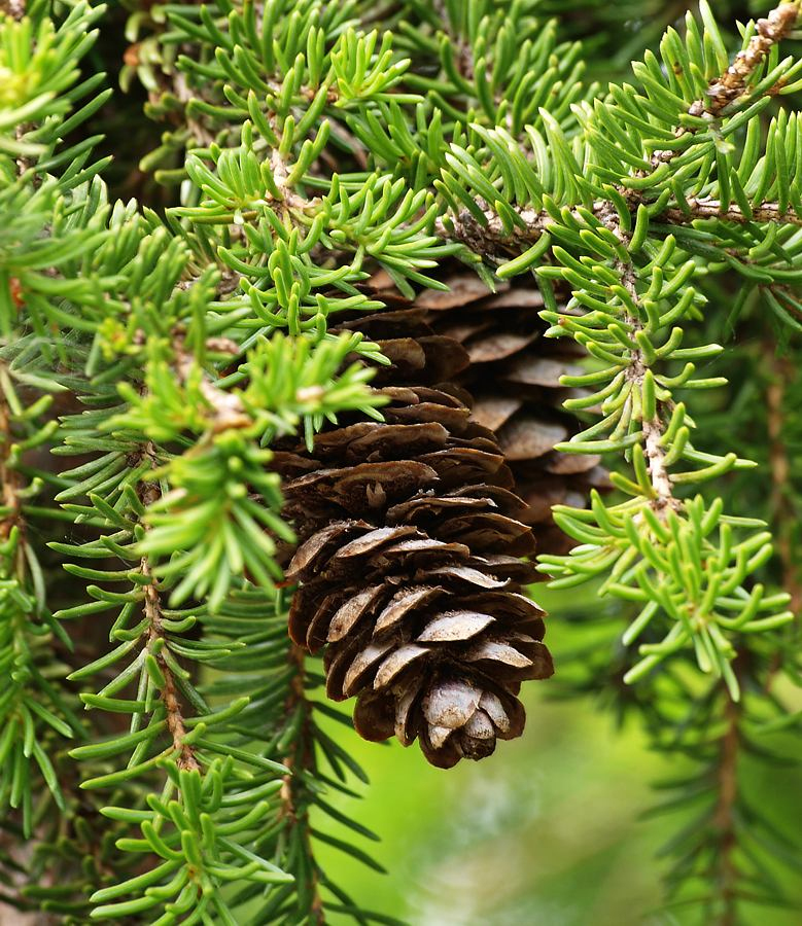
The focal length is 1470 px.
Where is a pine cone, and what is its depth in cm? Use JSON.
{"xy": [417, 569], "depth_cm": 15.6}
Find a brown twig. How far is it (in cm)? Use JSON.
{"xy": [159, 641], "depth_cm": 14.9}
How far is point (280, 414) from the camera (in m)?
0.13
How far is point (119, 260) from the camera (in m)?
0.14
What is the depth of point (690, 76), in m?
0.15
